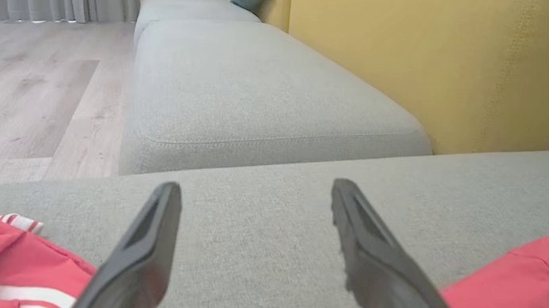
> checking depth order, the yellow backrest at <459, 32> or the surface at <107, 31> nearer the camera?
the yellow backrest at <459, 32>
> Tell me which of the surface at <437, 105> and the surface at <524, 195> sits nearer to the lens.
the surface at <524, 195>
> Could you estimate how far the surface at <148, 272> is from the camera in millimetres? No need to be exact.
76 mm
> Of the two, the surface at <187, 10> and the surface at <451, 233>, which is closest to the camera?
the surface at <451, 233>
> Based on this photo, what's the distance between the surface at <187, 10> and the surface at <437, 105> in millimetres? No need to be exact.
1259 mm
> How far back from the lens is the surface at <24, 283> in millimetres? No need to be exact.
238 mm
